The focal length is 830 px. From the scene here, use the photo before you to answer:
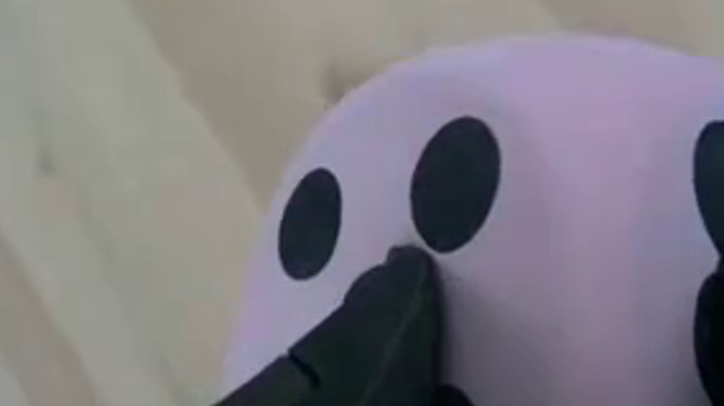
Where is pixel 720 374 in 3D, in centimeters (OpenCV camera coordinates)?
(4.2, 2.0, 9.3)

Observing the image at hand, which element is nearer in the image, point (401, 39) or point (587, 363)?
point (587, 363)

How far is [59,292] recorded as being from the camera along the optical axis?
0.36 meters

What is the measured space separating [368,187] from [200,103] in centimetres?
24.7

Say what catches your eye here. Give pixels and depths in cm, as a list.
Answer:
- pale pink die (559,238): 9.2 cm

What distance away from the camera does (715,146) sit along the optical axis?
3.94 inches

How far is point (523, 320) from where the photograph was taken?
91mm

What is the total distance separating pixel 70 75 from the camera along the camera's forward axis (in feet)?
1.20

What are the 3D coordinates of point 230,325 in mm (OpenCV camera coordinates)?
(-50, 48, 349)

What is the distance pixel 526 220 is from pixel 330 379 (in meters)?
0.03

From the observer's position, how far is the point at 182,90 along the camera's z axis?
35.7 centimetres

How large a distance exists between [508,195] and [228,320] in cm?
26.4

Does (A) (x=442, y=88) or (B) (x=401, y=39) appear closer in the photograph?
(A) (x=442, y=88)

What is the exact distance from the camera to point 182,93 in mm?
357

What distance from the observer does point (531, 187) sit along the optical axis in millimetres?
96

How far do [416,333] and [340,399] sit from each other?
18 millimetres

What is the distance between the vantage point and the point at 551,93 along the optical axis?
10.0 cm

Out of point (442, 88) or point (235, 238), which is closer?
point (442, 88)
